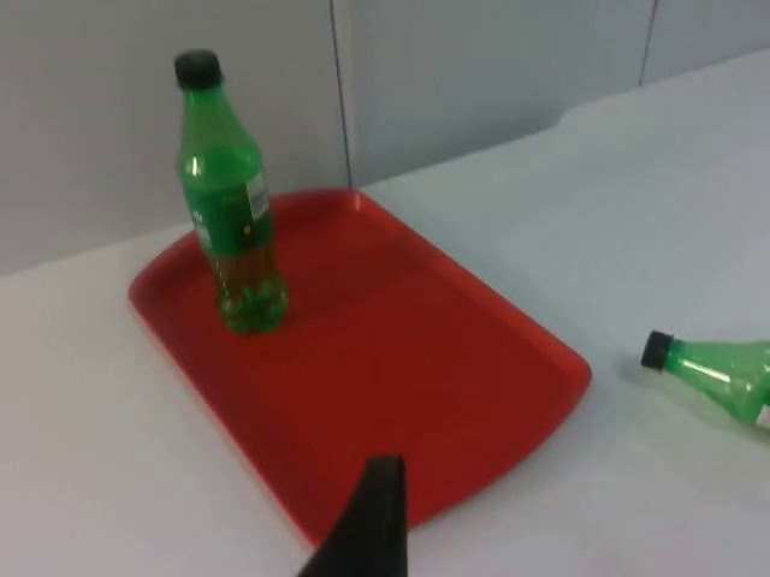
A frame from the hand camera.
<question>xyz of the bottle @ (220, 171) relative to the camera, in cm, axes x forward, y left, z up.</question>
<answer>52.2, 11.9, 9.2</answer>
